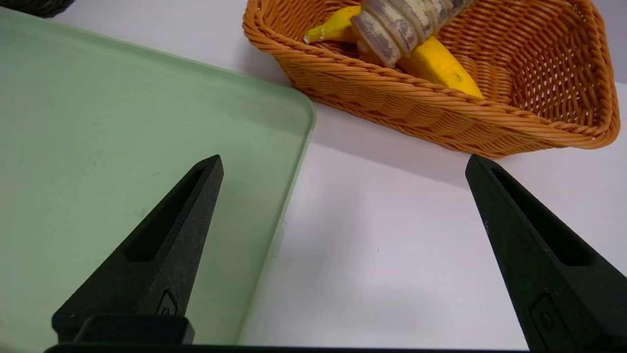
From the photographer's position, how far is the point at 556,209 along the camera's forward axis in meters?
0.29

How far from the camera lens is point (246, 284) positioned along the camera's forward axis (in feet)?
0.76

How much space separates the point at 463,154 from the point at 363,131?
0.10m

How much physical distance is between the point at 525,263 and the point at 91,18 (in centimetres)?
44.1

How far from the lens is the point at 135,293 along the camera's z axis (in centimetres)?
6.4

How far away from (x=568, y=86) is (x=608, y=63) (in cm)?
2.8

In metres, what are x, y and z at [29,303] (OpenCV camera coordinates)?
(-0.192, 0.084, 0.212)

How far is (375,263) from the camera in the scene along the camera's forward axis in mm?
252

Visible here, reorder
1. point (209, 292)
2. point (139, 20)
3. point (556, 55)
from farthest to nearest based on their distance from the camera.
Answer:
point (139, 20), point (556, 55), point (209, 292)

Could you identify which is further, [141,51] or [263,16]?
[141,51]

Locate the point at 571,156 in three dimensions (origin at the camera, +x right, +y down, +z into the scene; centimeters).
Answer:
(26.3, -2.3, 32.4)

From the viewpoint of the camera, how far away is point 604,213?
0.30 meters

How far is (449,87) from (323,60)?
0.432 ft

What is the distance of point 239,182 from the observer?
0.882ft

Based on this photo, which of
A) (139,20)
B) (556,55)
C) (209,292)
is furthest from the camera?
(139,20)

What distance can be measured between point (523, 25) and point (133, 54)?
402mm

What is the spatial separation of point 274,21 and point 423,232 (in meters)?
0.22

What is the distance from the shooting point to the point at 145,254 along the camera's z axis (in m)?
0.08

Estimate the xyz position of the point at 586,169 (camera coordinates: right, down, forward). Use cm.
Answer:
(27.5, -1.0, 31.9)

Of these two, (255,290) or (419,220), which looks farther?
(419,220)

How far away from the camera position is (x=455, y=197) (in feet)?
0.94

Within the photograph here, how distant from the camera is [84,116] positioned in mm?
281

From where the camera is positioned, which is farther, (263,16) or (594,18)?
(594,18)
